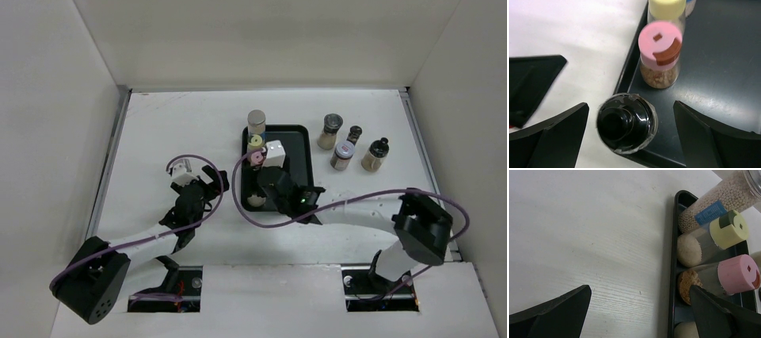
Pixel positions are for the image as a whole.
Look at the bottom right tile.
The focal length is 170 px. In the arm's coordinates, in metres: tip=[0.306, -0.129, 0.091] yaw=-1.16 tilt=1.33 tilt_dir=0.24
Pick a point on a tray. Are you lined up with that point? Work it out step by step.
Tray: pixel (673, 294)
Going straight down, the gripper lands at: (605, 304)
Error right in the picture ≈ 0.096 m
Error up in the picture ≈ 0.022 m
Picture right, in the arm's axes = (cos(yaw), sin(yaw)) = (cos(-1.16), sin(-1.16)) = (0.399, -0.917)
Picture up, in the arm's axes = (-sin(yaw), cos(yaw)) = (0.917, 0.399)
Move = error right · picture right + error up · picture up = 0.096 · (0.399, -0.917) + 0.022 · (0.917, 0.399) = (0.058, -0.079) m
Goal = tip + move = (0.306, -0.129) + (0.058, -0.079) = (0.364, -0.208) m
Length of the move = √(0.058² + (-0.079)²) = 0.098 m
Lined up (within 0.02 m)? 0.098 ≥ 0.02, so no
